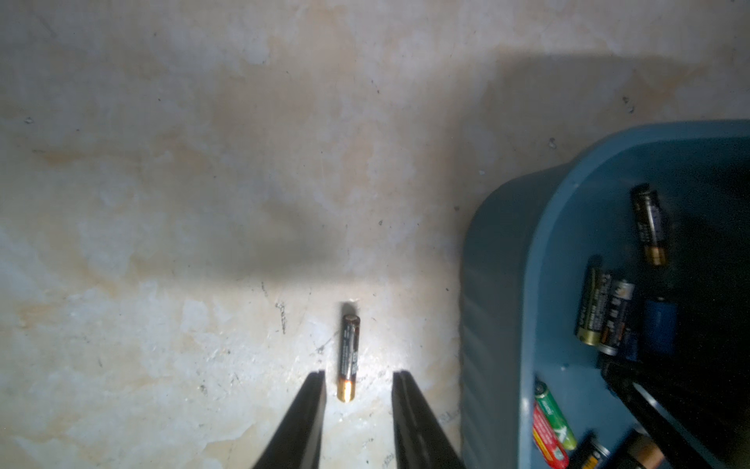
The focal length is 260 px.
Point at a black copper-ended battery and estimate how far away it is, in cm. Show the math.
Pixel: (350, 321)
Edge pixels: (345, 402), (352, 313)
Span in the image = √((352 - 345)² + (402 - 313)²) = 89 px
Real span ≈ 4.5 cm
Distance = focal length × real span / span in the image = 260 × 4.5 / 89 = 13.1 cm
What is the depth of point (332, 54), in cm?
13.2
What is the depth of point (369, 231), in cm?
14.3
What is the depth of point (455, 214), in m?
0.148
